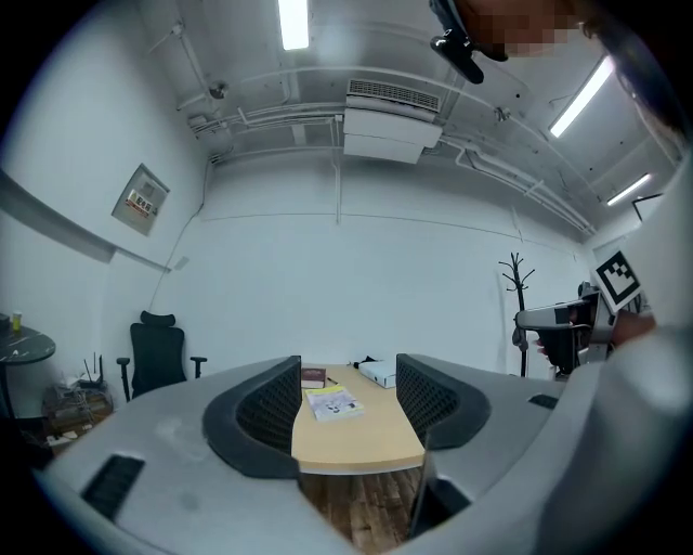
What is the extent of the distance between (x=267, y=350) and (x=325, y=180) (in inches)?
70.74

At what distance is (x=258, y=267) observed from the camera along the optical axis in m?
1.380

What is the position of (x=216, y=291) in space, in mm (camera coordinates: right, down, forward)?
(-1259, 138, 1298)

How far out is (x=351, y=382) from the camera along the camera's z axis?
83.6cm

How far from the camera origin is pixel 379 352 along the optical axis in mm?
1258

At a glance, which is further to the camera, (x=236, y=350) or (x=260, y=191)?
(x=260, y=191)

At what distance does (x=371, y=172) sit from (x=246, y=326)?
2.085 meters

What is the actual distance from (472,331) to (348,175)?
6.985 feet

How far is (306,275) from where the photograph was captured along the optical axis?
138.5cm

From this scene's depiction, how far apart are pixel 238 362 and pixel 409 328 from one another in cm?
150.4

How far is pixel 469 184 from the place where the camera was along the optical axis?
72.51 inches

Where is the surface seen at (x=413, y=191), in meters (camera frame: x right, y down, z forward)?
(0.741, -0.991, 1.709)

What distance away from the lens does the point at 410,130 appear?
1.237 meters

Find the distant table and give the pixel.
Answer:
(356, 434)

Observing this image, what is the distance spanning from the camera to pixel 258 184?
5.325 ft

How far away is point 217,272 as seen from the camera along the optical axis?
134.2 centimetres

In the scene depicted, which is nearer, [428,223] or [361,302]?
[361,302]

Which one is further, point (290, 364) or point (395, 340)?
point (395, 340)
